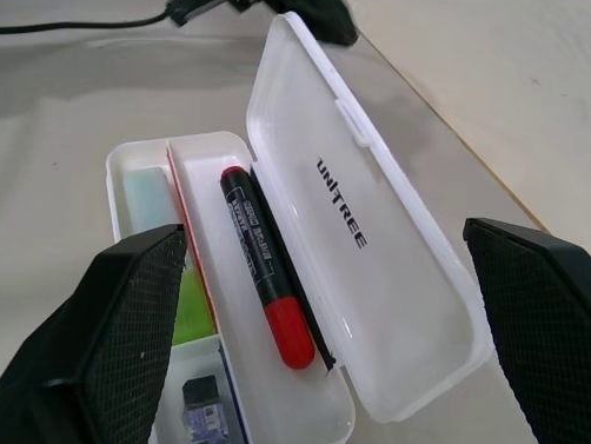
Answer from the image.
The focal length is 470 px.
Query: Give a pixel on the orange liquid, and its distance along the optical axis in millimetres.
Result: not in view
